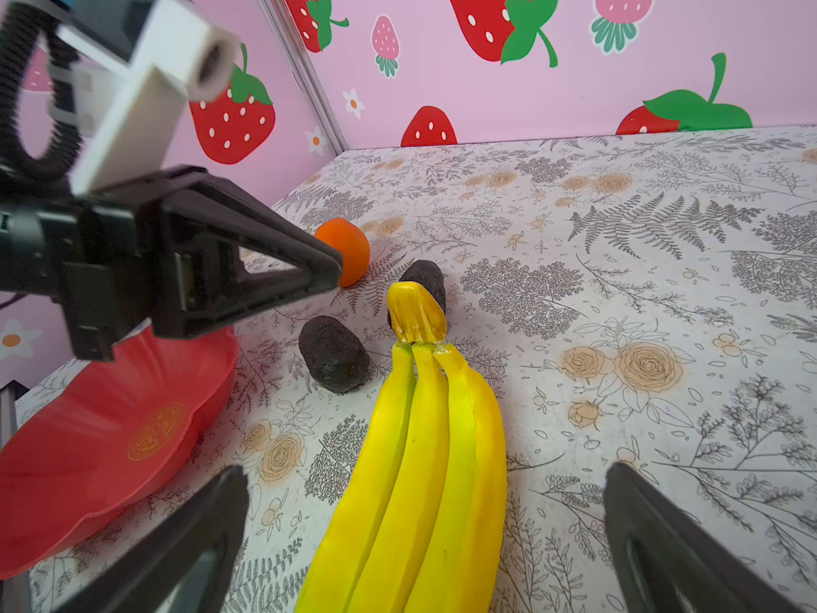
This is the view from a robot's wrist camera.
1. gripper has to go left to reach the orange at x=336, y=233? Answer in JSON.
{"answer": true}
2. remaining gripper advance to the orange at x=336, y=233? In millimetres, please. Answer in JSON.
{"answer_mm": 334}
